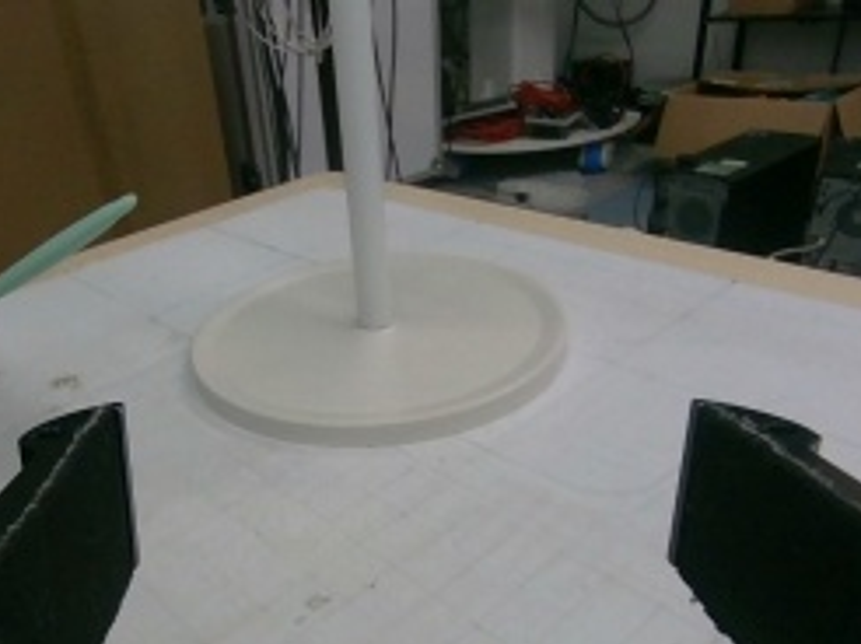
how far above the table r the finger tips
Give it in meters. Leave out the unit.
0.131

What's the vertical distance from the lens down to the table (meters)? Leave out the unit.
0.199

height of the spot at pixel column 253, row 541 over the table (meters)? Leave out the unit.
0.000

